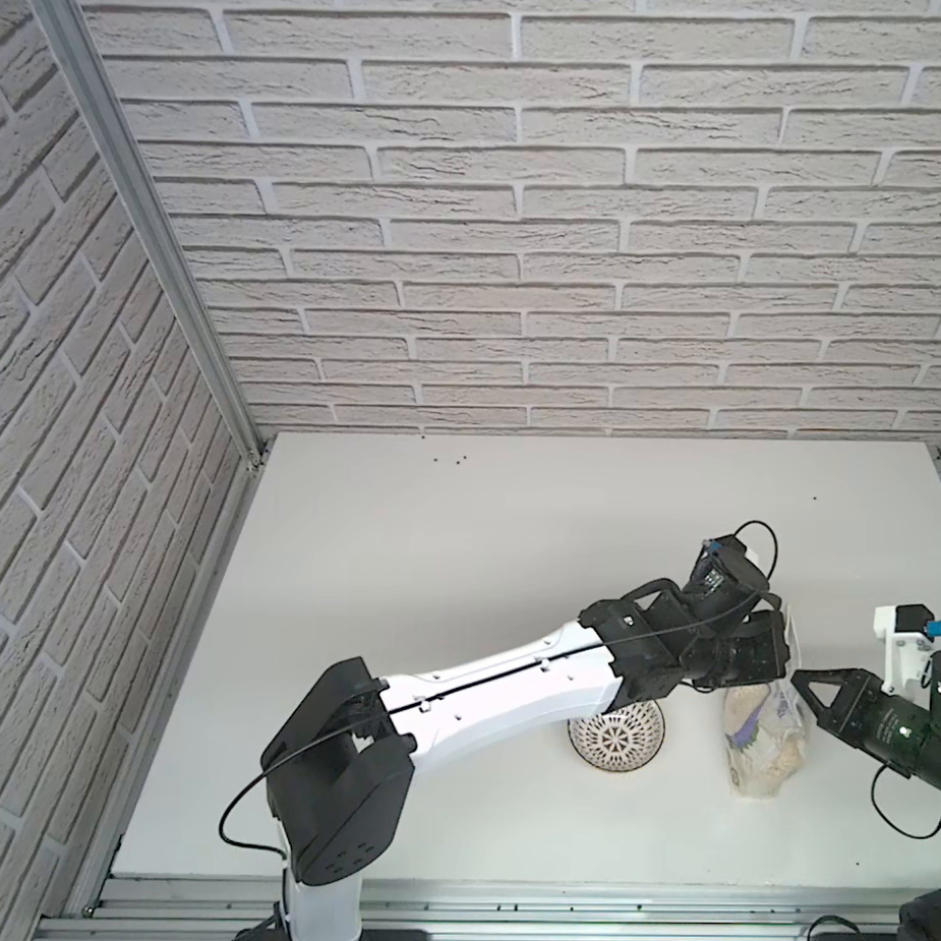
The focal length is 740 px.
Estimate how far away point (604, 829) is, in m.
0.859
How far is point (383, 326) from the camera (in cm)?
107.8
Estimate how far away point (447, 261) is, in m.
1.002
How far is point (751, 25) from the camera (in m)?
0.784
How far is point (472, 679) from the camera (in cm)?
51.2
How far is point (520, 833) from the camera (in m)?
0.852
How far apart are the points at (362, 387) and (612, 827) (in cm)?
74.9
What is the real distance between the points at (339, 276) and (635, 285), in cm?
41.0
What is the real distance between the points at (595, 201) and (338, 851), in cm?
79.3
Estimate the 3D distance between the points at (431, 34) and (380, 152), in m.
0.149
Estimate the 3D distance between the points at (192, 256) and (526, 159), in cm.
47.6
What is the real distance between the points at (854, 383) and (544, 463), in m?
0.508
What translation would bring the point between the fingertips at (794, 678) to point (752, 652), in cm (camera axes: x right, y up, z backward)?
-6.2, 4.0, 7.4
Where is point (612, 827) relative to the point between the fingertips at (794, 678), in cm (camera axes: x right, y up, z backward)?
-18.1, -19.8, -10.3
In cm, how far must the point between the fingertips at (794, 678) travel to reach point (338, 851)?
48.5
